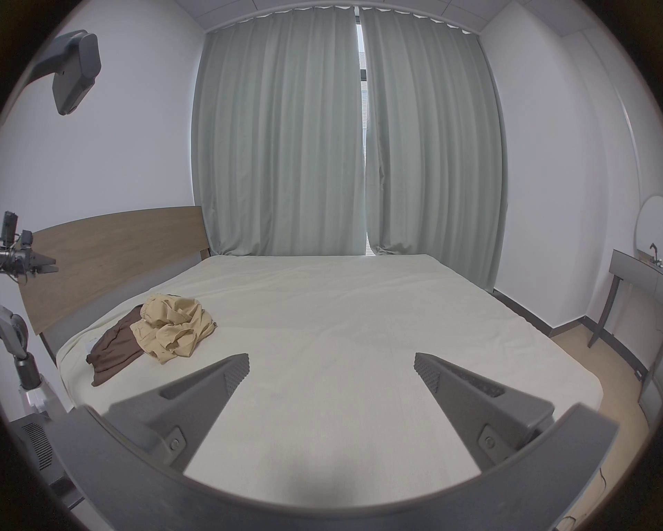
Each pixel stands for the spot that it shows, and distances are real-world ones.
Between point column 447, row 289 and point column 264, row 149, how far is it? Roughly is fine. Around 5 feet.
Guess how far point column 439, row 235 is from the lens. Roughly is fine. Around 5 feet.
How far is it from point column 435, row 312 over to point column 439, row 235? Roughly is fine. Around 3 feet.
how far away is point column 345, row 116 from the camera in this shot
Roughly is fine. Around 4 feet.
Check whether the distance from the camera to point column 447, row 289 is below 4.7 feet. Yes.
